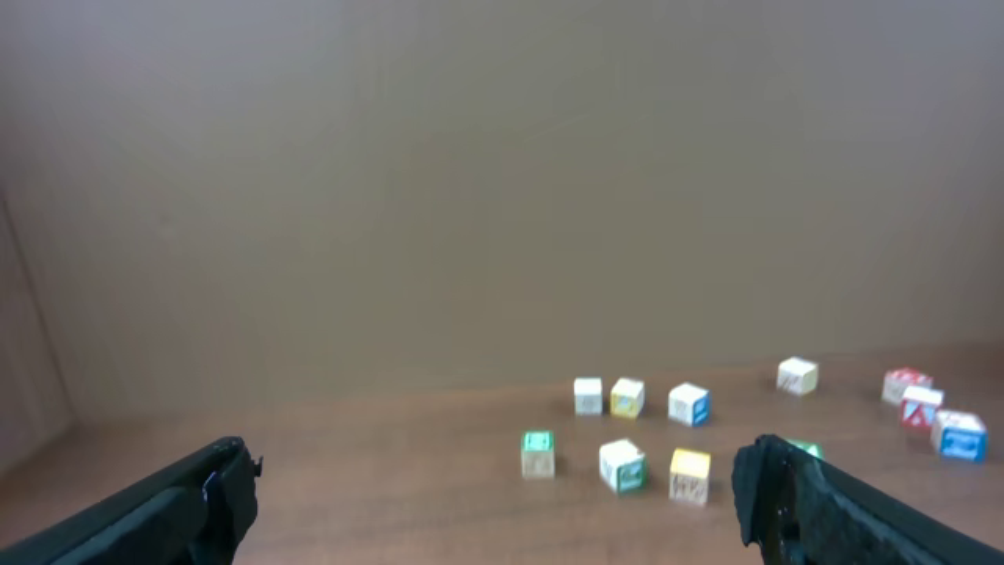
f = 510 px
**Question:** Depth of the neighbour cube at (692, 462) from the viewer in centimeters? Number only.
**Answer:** 43.9

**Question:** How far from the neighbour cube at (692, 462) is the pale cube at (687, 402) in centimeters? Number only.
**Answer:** 11.0

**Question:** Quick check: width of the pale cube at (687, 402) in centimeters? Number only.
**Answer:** 4.2

